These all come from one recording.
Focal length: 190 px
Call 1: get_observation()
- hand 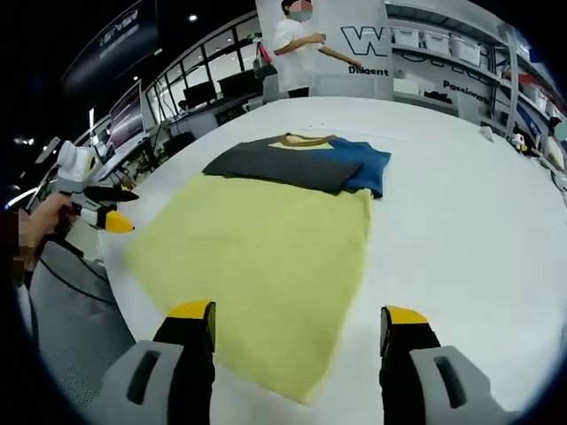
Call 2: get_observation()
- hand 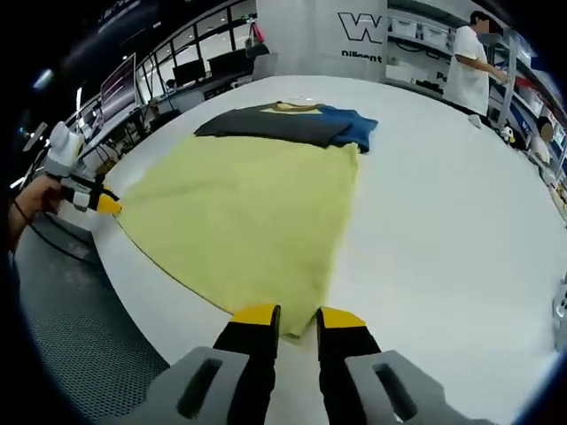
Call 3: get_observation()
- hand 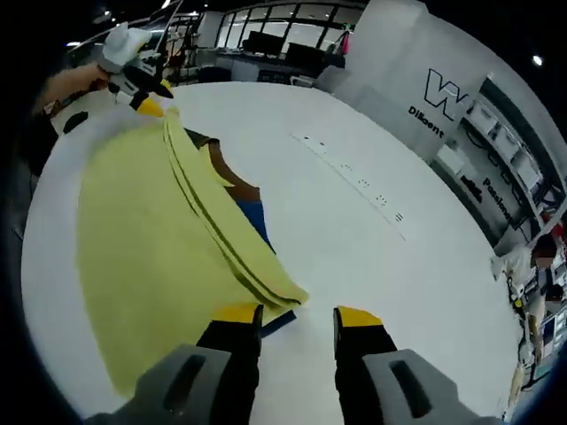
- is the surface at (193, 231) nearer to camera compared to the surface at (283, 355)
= nope
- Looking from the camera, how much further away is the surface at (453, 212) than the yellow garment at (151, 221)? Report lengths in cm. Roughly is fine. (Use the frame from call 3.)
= 30
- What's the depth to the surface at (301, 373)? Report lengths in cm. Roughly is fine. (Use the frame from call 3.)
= 11
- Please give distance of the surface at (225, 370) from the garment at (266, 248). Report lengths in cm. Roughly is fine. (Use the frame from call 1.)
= 13
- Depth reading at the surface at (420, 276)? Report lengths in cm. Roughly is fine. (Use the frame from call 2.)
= 12
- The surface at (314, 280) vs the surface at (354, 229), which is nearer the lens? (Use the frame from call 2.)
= surface at (314, 280)
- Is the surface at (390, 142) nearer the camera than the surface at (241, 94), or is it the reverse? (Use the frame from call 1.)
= surface at (390, 142)
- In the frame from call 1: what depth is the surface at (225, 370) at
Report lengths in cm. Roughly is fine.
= 11
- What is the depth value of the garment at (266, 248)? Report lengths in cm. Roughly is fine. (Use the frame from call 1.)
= 20
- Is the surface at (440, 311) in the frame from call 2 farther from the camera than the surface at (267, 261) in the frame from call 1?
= nope
